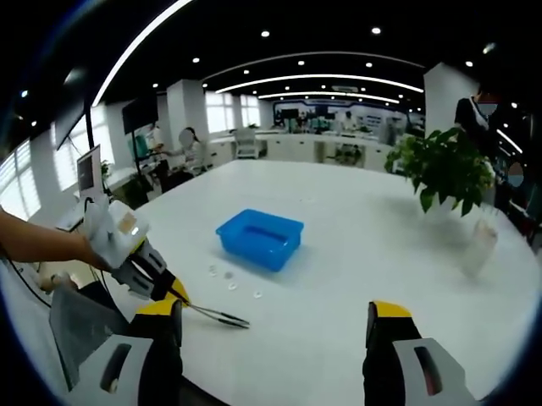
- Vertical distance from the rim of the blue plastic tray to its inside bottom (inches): 2.0 inches
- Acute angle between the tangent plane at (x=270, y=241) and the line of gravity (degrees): 89°
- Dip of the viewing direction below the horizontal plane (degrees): 26°
